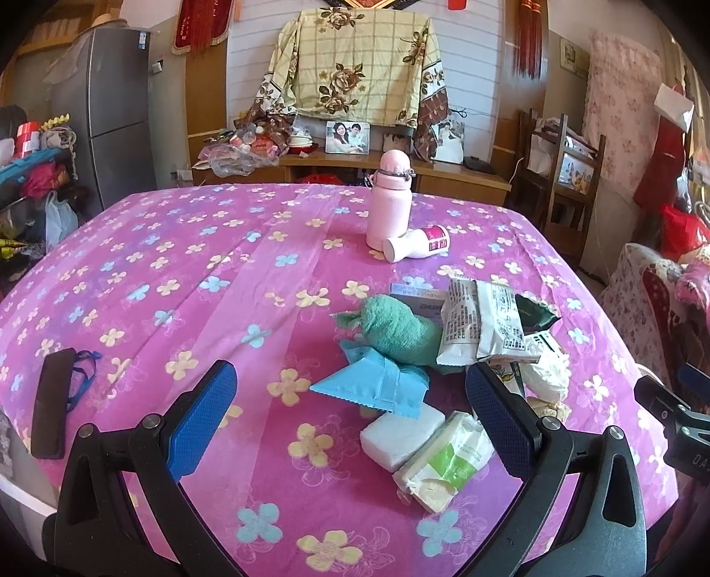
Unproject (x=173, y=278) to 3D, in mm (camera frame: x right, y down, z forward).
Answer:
(-283, -18, 369)

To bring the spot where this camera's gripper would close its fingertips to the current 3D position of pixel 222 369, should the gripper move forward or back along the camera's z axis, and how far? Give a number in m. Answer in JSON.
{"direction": "back", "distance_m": 0.032}

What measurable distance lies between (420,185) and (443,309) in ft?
4.140

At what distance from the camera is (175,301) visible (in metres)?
0.328

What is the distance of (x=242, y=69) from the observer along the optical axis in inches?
47.44

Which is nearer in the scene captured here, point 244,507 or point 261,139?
point 244,507

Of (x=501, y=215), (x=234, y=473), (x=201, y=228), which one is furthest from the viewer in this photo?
(x=501, y=215)

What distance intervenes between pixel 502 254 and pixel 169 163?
2.215m

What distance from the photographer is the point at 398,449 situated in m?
0.170

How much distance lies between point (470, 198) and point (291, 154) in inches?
39.94

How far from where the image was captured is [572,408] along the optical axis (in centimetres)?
21.3

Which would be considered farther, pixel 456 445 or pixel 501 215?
pixel 501 215

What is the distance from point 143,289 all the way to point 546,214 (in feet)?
5.379

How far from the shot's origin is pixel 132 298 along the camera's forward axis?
324mm

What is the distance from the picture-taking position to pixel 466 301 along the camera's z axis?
0.782ft

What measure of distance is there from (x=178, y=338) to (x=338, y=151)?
1430 millimetres

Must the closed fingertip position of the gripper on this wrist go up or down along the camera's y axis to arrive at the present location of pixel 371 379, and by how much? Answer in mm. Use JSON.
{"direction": "down", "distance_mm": 25}

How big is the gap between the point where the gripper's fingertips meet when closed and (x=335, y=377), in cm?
5.6

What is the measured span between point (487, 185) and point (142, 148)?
2.150 m

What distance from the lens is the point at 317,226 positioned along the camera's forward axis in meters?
0.525

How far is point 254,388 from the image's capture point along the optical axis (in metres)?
0.239

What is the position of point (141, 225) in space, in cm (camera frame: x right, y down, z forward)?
(-54.2, -16.7, 53.9)

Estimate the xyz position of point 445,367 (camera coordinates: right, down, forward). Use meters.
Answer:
(0.088, 0.072, 0.239)

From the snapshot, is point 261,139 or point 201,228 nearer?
point 201,228

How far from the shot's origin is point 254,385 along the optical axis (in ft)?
0.792

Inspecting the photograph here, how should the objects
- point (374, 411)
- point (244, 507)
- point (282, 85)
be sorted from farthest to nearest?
point (282, 85)
point (374, 411)
point (244, 507)

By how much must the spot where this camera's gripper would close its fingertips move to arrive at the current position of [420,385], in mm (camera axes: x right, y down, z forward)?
(47, 30, 44)
